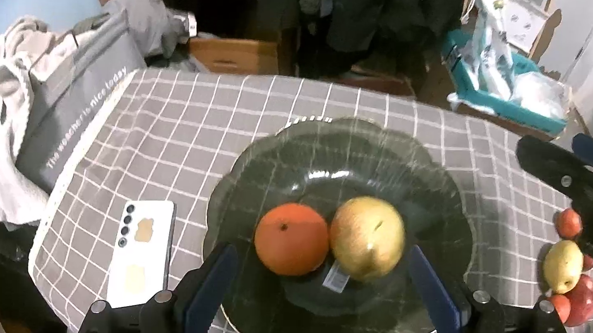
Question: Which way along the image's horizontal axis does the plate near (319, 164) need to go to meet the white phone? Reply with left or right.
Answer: Left.

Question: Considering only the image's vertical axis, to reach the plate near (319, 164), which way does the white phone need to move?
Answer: Up.

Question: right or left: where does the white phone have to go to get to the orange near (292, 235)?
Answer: Right.

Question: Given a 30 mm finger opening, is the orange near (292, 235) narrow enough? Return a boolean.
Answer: False

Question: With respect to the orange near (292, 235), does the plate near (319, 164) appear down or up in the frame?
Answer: Up.

